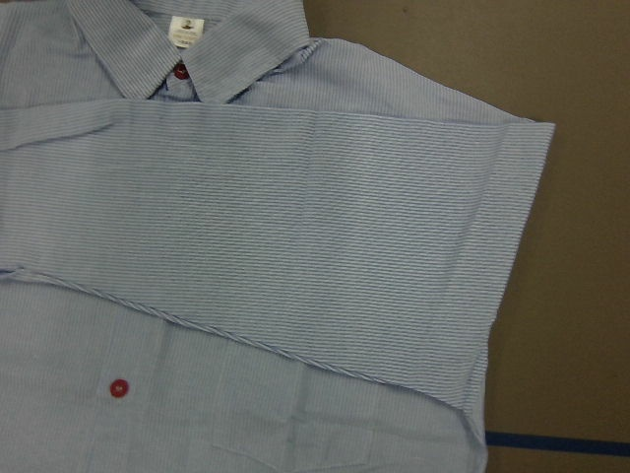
- What is the distance between the camera and the spot at 583,290, in cm? Round it. Just the number.
= 34
- does the spot at 396,430 sit further than 70 cm away from the lens
Write 1 for yes and 0 for no.
= 0
- Could you estimate how far the spot at 611,447 is from the camera, in cm? Round it. Just the number.
= 33
- Taking depth into account, what's the distance between the spot at 259,118 and the spot at 583,290, in cm? Round it. Just the number.
= 28
- The spot at 259,118 — depth, in cm? Round it. Just the number.
= 35
- How much distance separates the camera from the spot at 41,218, in cm? Round it. Just the number.
= 34
- From the viewpoint of this shot, is the spot at 424,135 under 59 cm away? Write 1 for yes and 0 for no.
= 1
